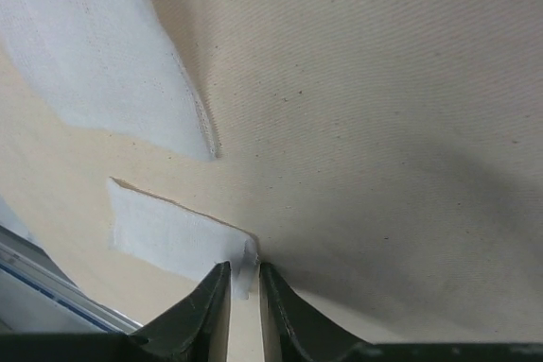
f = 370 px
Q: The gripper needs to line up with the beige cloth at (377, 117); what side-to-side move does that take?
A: 29 mm to the right
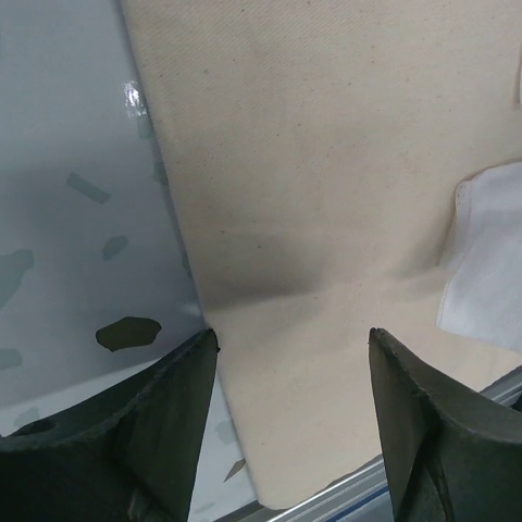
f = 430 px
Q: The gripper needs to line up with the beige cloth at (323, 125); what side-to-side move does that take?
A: 10 mm to the right
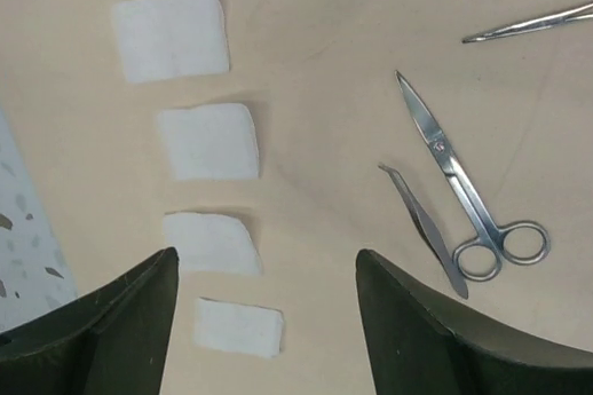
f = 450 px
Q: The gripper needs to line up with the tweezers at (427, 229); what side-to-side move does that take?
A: 95 mm to the right
